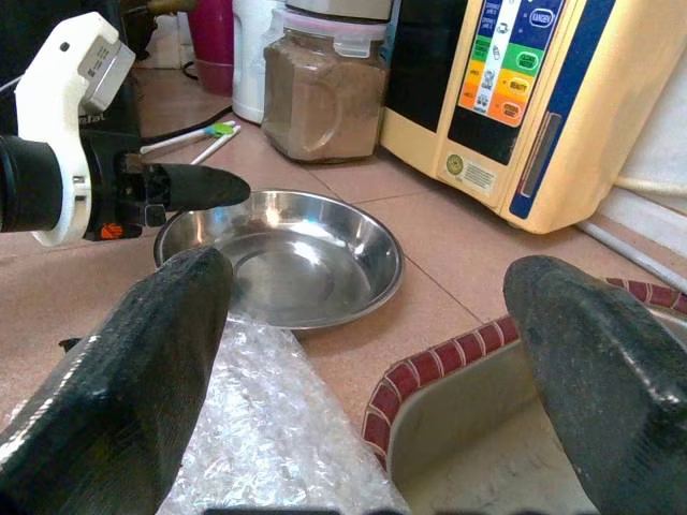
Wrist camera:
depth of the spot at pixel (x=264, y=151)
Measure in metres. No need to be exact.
0.49 m

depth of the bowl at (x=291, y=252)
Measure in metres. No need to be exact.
0.33 m

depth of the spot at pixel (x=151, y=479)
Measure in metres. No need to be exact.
0.06 m

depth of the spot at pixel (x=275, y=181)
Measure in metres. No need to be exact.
0.43 m

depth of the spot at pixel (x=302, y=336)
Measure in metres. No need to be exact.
0.26 m

